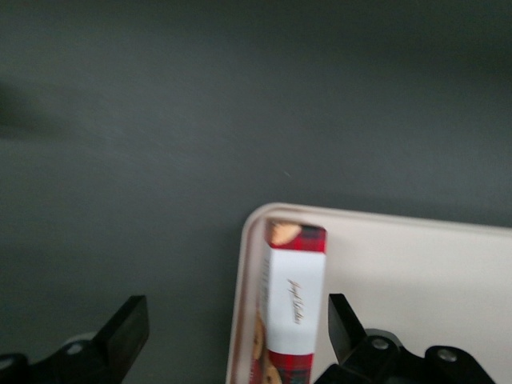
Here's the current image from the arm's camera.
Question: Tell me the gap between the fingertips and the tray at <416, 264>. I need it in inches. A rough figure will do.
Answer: 8 inches.

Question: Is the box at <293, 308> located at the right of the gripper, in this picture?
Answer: Yes.

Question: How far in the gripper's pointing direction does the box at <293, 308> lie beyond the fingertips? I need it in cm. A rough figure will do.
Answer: 6 centimeters.

